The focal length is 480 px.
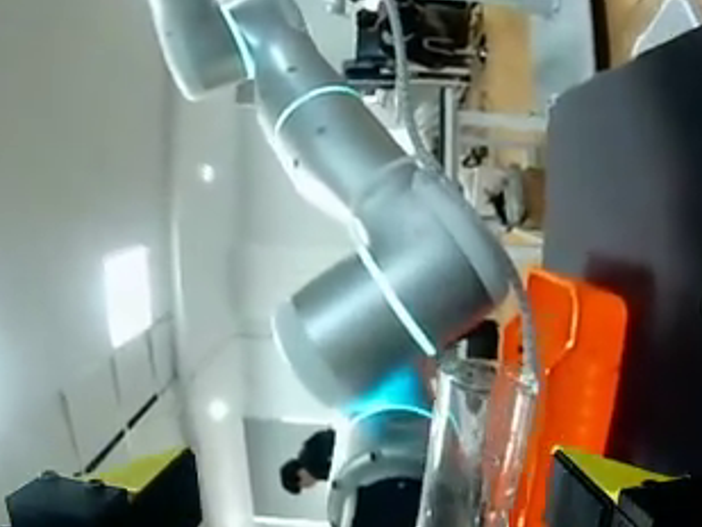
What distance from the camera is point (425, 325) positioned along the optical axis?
34.9 centimetres

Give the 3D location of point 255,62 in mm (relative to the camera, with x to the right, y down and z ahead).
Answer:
(-97, -204, 453)

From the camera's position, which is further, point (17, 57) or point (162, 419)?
point (162, 419)

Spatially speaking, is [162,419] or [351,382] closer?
[351,382]

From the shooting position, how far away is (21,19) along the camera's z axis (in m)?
1.69

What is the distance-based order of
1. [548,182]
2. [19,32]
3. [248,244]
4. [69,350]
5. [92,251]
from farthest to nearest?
[248,244] → [92,251] → [69,350] → [19,32] → [548,182]

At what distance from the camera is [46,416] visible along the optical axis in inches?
80.54

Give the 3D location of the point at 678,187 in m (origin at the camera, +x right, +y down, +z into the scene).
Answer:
(0.267, -0.065, 0.327)

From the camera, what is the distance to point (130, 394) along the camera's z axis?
3023mm

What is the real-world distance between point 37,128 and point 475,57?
371.7 cm

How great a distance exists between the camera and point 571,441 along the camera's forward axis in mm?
417

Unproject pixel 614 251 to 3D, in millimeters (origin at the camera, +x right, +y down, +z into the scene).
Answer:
(271, -14, 445)

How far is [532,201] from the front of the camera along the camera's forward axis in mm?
2140

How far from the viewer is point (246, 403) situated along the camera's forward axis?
18.557 feet

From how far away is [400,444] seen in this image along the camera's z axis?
12.19 inches

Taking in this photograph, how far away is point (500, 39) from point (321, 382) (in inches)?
147.18

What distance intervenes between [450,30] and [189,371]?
3.80 meters

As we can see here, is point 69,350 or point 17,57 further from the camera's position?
point 69,350

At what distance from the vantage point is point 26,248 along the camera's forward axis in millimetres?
1966

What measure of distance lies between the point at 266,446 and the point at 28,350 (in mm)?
4296

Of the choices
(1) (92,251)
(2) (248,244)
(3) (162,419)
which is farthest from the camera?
(2) (248,244)

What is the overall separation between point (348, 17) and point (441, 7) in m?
1.49

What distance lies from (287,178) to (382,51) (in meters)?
1.72
